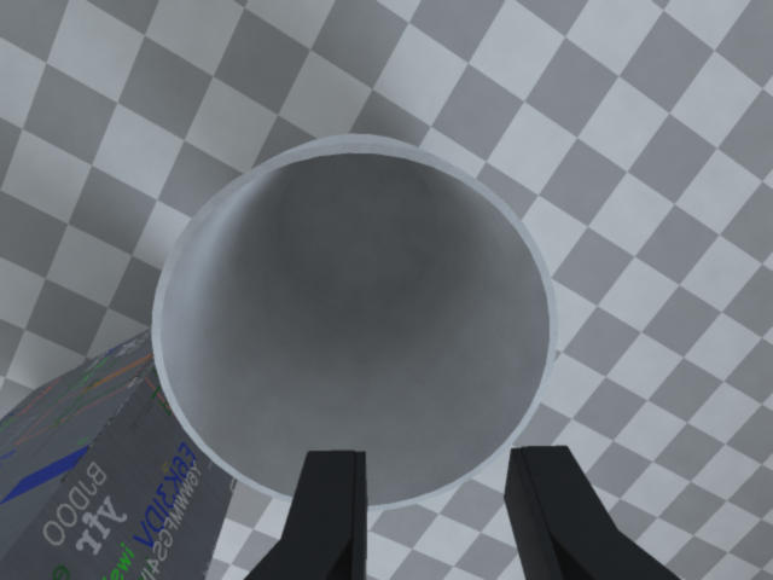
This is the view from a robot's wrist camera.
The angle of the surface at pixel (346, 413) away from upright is 1°.
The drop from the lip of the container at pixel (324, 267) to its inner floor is 12.2 cm.
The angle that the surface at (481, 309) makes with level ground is 88°.
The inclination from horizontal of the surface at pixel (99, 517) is 90°.
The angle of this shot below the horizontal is 70°.
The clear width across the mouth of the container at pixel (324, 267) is 8.2 cm.
